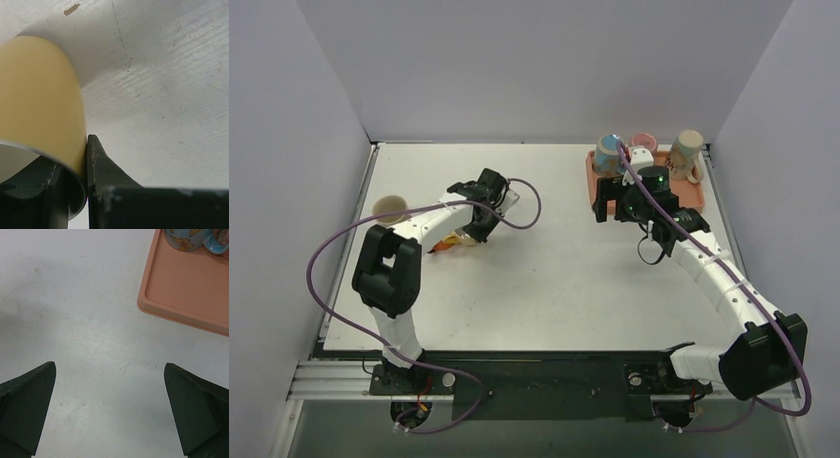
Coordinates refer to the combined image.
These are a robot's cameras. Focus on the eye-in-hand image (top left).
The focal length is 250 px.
If you measured from the camera, would pixel [153, 127] or the yellow mug at pixel [13, 100] be closer?
The yellow mug at pixel [13, 100]
If you measured from the camera, would pixel [208, 160] or pixel [73, 138] be closer?
Pixel [73, 138]
If you measured from the camera, would pixel [126, 61] or pixel [74, 102] be closer?
Pixel [74, 102]
